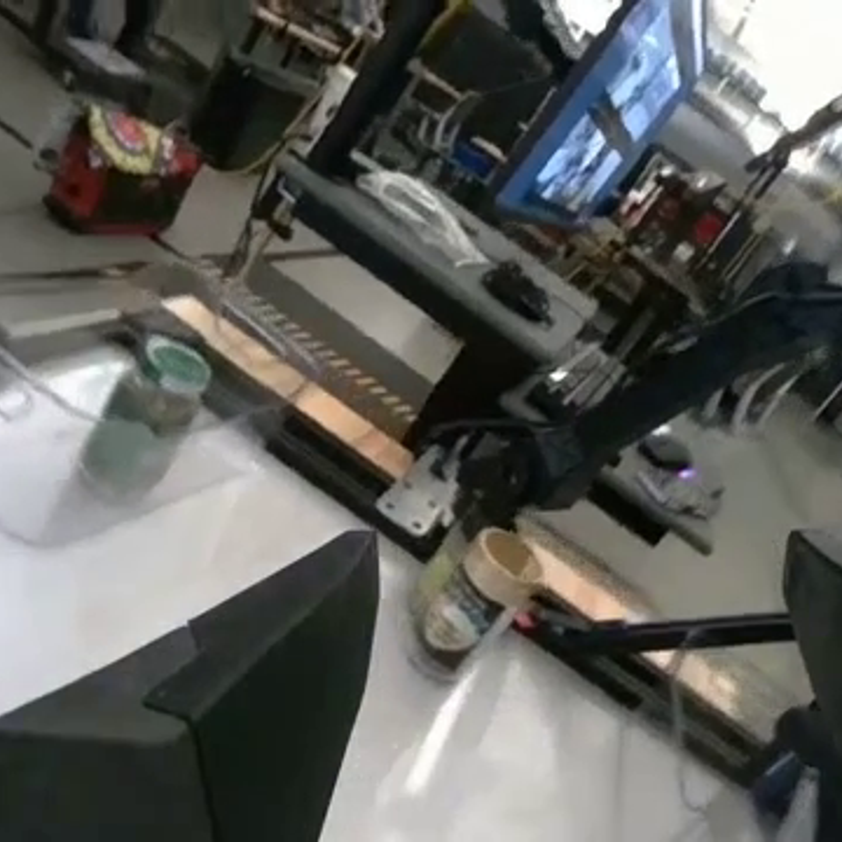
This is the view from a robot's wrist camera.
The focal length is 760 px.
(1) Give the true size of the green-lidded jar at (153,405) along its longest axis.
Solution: 4.3 inches
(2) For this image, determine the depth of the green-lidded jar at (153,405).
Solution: 19.6 inches
